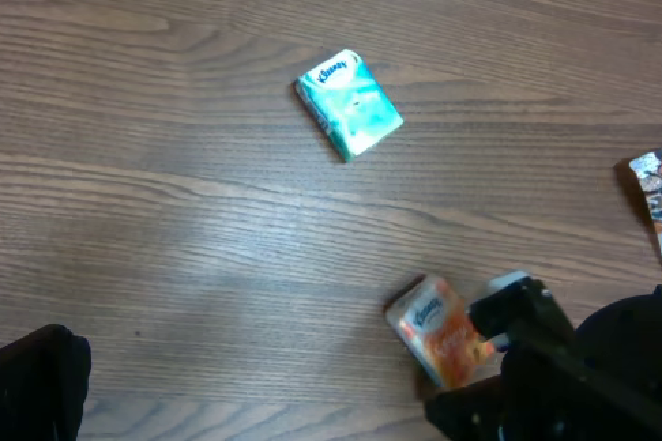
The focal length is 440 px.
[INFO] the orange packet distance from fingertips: 10.5 inches
